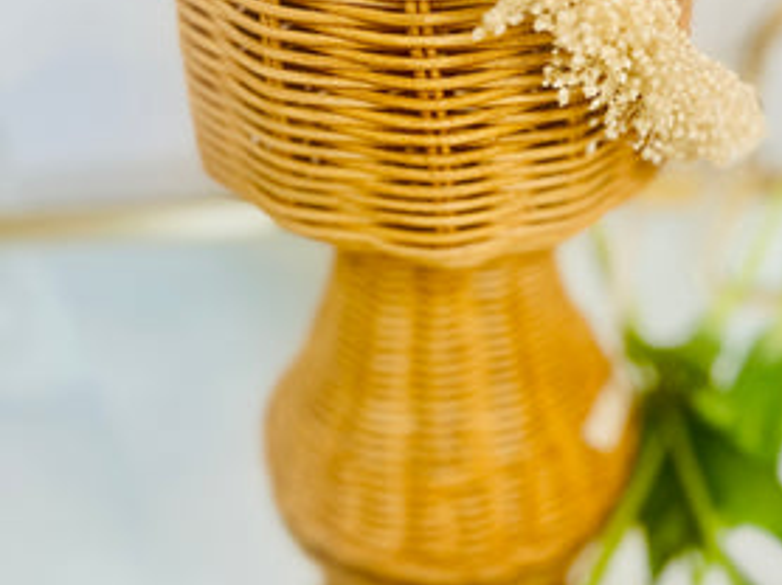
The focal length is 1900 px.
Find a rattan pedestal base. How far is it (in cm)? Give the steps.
Pixel: (443, 423)
Edges: (271, 465), (606, 378)
Apparent size = sqrt((606 - 271)^2 + (465 - 378)^2) = 346 px
Real size: about 14.2 cm
Depth = focal length * real size / apparent size = 1900 * 14.2 / 346 = 78.0 cm
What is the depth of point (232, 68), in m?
0.653
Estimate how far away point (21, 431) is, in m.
0.906
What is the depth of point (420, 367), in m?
0.758
